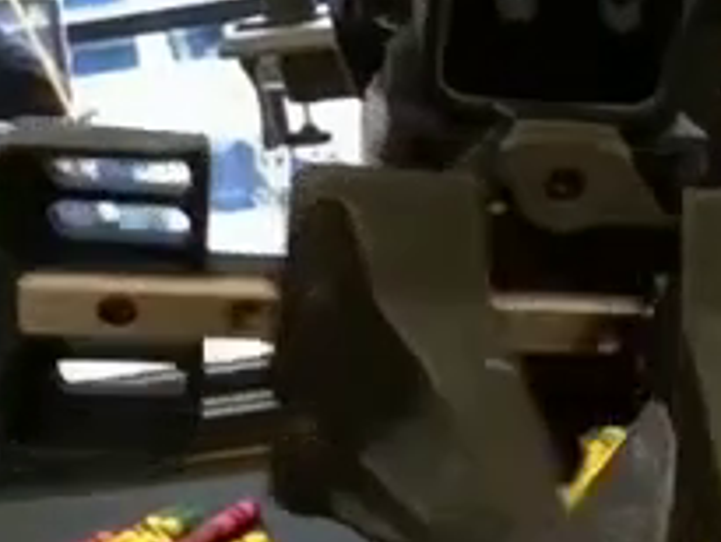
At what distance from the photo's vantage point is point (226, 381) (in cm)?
59.0

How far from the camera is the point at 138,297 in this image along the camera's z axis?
0.618 feet

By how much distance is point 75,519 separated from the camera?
1.702ft

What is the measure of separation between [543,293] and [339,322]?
38 mm

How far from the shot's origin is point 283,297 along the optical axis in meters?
0.188

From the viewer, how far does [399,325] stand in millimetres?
168

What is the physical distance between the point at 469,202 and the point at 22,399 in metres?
0.080

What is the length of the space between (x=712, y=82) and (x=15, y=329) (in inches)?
4.96

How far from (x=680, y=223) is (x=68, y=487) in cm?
41.9

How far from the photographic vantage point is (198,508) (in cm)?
50.5

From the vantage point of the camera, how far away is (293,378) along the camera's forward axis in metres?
0.192

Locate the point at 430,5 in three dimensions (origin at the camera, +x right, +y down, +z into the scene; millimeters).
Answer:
(12, -44, 189)

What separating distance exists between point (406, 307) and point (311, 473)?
0.134ft

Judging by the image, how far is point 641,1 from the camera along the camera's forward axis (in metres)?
0.187

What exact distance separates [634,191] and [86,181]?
88 millimetres

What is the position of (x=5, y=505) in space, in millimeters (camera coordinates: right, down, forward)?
(-155, 104, 544)

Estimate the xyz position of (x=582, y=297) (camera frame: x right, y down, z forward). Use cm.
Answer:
(3.9, 0.5, 19.5)

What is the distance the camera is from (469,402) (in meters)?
0.156
